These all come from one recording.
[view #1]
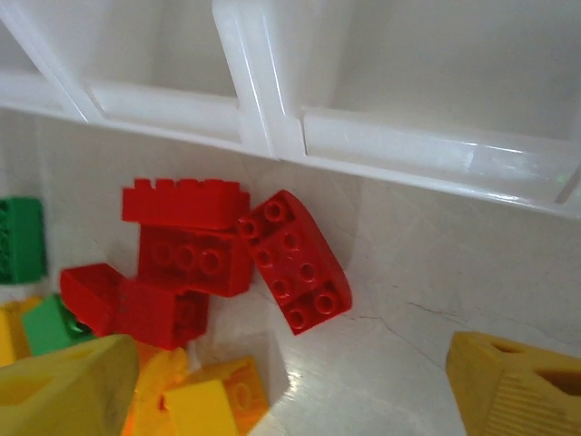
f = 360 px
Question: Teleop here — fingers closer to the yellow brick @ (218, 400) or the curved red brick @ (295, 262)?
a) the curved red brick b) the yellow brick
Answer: a

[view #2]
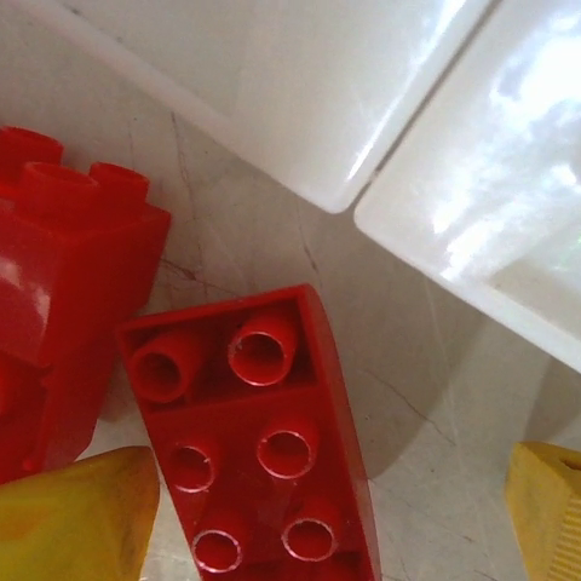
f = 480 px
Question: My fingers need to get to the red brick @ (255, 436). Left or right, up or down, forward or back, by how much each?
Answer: Left 0.5in / up 0.7in / back 0.4in.

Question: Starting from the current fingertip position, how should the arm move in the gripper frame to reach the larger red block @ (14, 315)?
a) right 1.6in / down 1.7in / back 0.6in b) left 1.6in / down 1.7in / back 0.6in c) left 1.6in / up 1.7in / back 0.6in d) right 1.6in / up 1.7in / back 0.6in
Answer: c

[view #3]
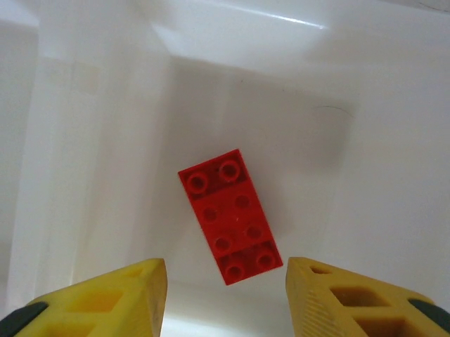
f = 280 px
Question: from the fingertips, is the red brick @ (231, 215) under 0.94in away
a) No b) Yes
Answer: a

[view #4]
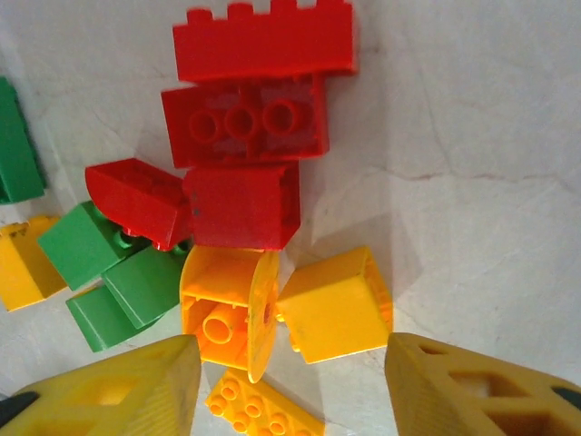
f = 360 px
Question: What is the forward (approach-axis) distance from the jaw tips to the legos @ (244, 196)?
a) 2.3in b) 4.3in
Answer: a

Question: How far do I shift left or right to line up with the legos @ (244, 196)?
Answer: Left 0.7in.

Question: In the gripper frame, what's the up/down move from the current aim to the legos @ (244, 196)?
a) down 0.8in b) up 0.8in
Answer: b

